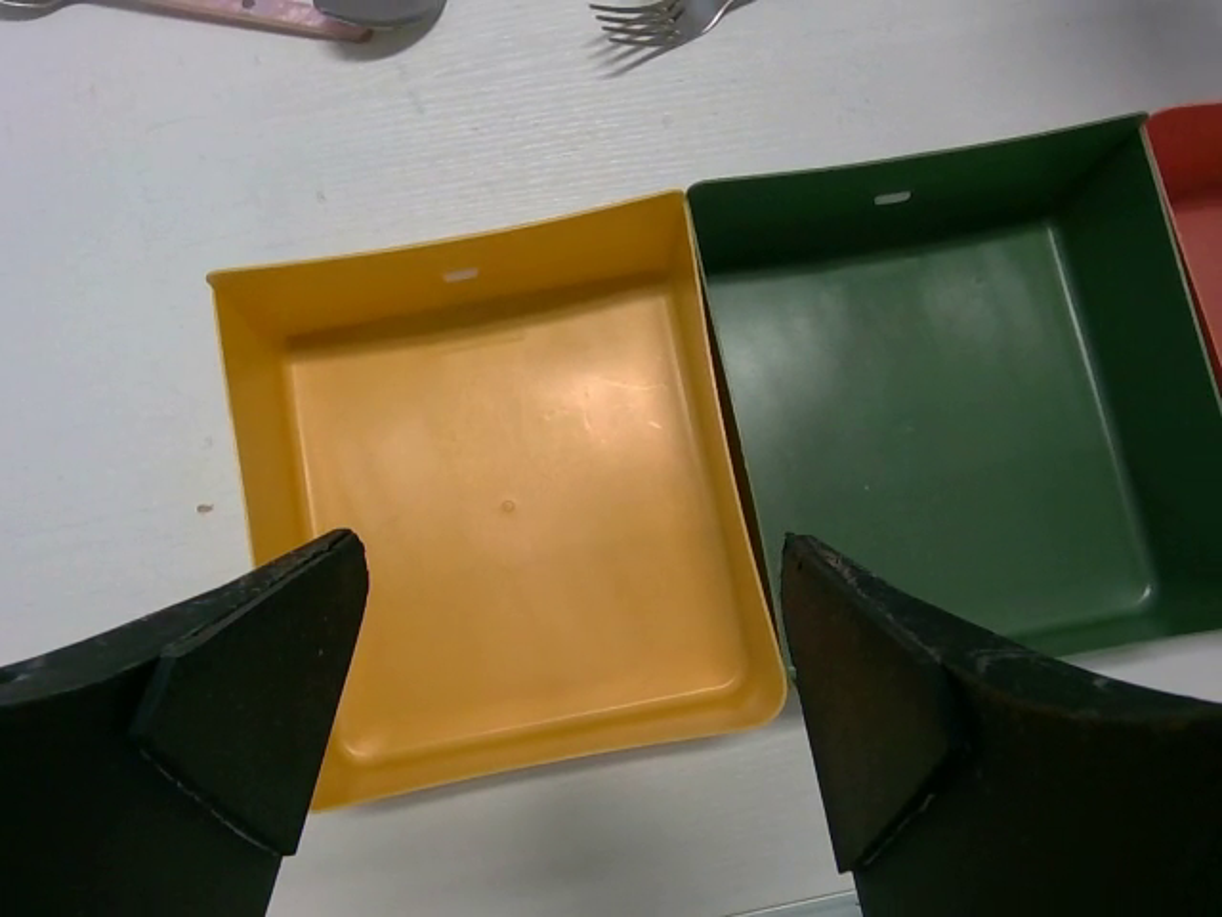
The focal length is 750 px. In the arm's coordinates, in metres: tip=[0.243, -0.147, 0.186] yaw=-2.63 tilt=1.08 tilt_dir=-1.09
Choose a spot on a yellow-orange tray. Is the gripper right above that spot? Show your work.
Yellow-orange tray: at (489, 402)
Spot straight below the gripper: (571, 582)
Offset right in the image ≈ -0.037 m
Offset up in the image ≈ 0.079 m
Image right, in the arm's axes = (cos(yaw), sin(yaw)) = (cos(-2.63), sin(-2.63)) = (-0.872, -0.490)
Image up, in the arm's axes = (-sin(yaw), cos(yaw)) = (0.490, -0.872)
Move = offset right × image right + offset up × image up = -0.037 × (-0.872, -0.490) + 0.079 × (0.490, -0.872) = (0.071, -0.051) m
Goal = tip + move = (0.243, -0.147) + (0.071, -0.051) = (0.314, -0.198) m
Length of the move = √(0.071² + (-0.051)²) = 0.087 m
Lined up (within 0.02 m)? 0.087 ≥ 0.02, so no
